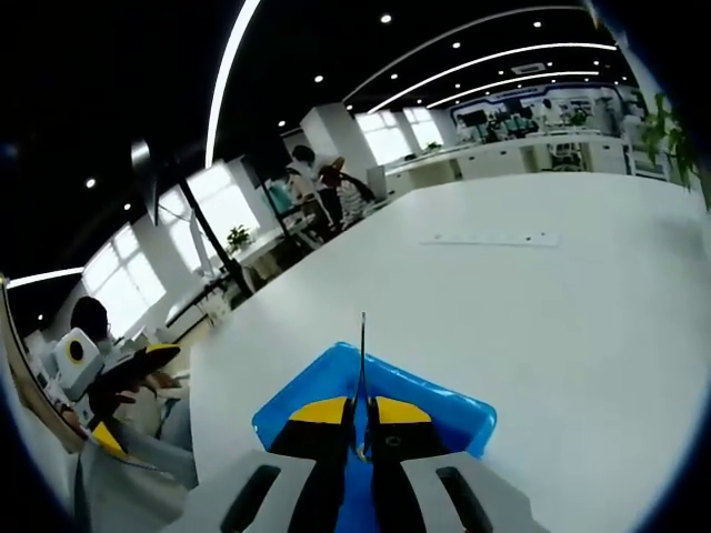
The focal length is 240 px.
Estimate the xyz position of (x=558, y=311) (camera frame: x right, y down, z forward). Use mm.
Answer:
(216, 29, 184)

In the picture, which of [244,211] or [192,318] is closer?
[192,318]

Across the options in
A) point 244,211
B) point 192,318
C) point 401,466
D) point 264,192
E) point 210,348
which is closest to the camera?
point 401,466

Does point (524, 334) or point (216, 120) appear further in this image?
point (216, 120)

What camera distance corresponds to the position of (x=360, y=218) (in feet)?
6.87

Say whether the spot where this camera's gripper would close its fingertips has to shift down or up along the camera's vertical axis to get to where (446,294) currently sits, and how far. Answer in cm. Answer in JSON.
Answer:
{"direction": "up", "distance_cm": 4.8}

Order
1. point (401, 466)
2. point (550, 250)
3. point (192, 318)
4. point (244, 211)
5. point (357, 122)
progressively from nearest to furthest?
point (401, 466) < point (550, 250) < point (192, 318) < point (244, 211) < point (357, 122)

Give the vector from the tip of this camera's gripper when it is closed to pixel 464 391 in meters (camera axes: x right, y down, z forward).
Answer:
(0.089, 0.032, 0.050)

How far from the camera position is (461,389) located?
179mm

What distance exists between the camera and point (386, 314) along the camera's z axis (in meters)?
0.33

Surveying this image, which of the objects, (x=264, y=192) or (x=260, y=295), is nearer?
(x=260, y=295)

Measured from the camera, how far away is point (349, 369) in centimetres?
22.6

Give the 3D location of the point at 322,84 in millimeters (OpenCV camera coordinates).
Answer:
(-580, -3223, 2720)

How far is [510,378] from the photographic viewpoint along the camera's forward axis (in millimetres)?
161

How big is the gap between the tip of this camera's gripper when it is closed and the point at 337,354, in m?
0.10

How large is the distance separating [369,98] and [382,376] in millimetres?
5490

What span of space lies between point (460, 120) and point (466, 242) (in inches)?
226.64

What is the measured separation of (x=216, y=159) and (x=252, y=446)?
4.81 metres

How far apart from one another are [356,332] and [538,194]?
57.9 cm

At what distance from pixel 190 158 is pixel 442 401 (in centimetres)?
453.6

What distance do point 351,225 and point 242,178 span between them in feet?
10.02

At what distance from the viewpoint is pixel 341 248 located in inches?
27.93

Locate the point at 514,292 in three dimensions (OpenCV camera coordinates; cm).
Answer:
(19.3, 1.0, 24.3)

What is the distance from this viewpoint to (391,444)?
6.2 cm

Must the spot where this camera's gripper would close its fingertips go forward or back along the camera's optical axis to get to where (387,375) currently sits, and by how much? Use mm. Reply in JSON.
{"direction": "forward", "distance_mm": 50}

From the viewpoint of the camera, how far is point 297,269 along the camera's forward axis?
72.7 centimetres

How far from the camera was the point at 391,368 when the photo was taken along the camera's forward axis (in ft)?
0.55
